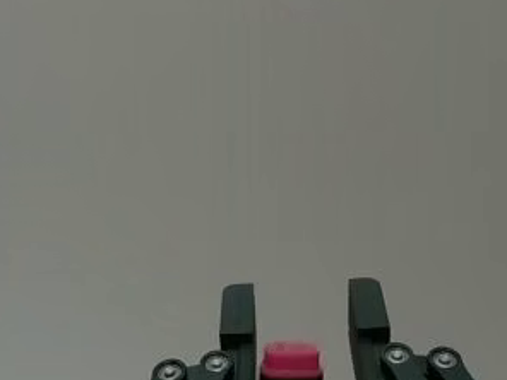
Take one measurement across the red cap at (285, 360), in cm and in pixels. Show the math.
Actual size ≈ 1.2 cm
Opposite edges: (262, 360), (319, 360)
Apparent size = 319 − 262 = 57 px
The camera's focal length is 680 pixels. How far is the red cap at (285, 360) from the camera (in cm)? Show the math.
Depth = focal length × actual size / apparent size = 680 × 1.2 / 57 = 14.3 cm
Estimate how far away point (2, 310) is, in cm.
35.1
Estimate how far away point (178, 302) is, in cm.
33.5
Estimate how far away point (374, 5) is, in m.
0.286
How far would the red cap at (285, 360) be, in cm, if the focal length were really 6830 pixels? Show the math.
Depth = focal length × actual size / apparent size = 6830 × 1.2 / 57 = 143.8 cm
